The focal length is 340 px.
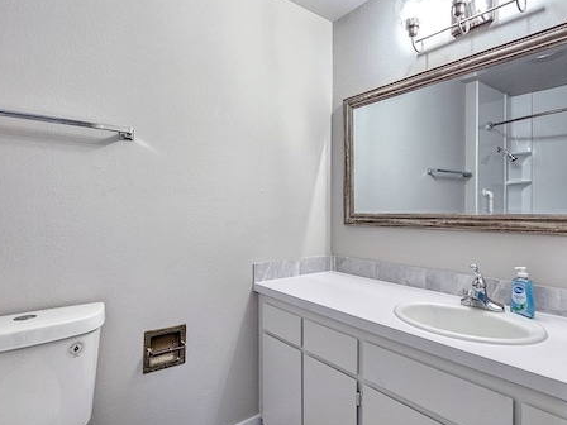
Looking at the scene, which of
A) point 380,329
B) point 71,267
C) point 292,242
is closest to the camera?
point 380,329

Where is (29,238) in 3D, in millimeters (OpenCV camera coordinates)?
(-853, 89, 1239)

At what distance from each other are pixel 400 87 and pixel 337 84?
0.46 m

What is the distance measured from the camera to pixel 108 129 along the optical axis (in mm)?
1290

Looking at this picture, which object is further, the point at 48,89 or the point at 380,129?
the point at 380,129

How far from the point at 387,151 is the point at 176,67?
109cm

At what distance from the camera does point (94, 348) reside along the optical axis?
1204mm

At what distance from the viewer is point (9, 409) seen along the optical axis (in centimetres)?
105

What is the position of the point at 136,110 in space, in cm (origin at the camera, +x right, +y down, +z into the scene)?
(-58, -41, 144)

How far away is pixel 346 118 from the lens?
196cm

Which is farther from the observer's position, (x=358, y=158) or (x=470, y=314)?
(x=358, y=158)

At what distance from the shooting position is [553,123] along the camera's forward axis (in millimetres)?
1160

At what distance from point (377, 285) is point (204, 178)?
0.98 meters

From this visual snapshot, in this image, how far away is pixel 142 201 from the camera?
145cm

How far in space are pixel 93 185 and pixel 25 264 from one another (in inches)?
13.4

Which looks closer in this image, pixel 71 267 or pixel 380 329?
pixel 380 329

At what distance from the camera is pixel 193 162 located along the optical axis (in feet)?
5.14

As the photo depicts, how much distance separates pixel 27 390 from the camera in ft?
3.54

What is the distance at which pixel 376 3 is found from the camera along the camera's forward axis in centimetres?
179

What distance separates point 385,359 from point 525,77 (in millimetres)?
1155

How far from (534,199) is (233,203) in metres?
1.26

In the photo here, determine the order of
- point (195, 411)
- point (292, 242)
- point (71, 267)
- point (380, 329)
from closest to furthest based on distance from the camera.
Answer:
point (380, 329) < point (71, 267) < point (195, 411) < point (292, 242)

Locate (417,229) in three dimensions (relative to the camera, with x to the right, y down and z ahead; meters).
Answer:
(0.65, 0.08, 1.62)
